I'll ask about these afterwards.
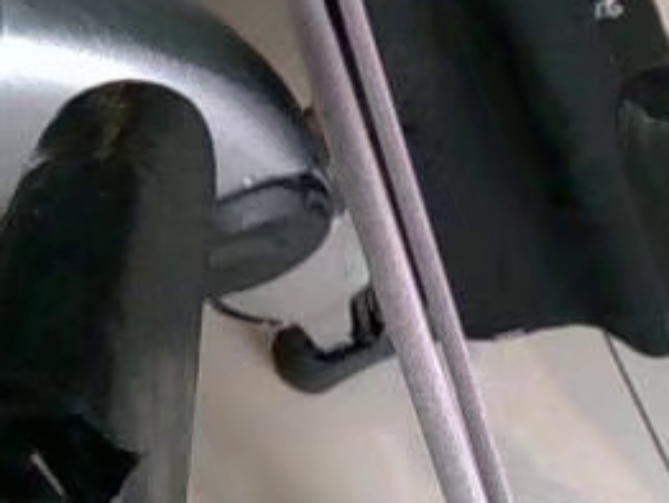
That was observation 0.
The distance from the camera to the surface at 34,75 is 29.0 cm.
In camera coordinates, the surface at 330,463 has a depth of 76.2 cm.
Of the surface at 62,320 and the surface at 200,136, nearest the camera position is the surface at 62,320.
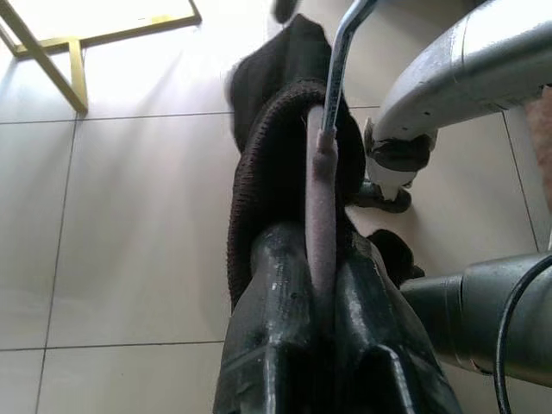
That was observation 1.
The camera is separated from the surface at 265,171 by 9.3 cm.
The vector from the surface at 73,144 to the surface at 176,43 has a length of 37.4 cm.
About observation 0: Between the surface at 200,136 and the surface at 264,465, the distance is 70.0 cm.
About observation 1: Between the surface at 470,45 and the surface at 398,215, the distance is 53.9 cm.
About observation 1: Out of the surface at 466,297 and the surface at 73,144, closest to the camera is the surface at 466,297.
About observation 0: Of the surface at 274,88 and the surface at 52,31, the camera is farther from the surface at 274,88.
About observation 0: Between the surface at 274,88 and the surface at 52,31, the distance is 10.5 cm.
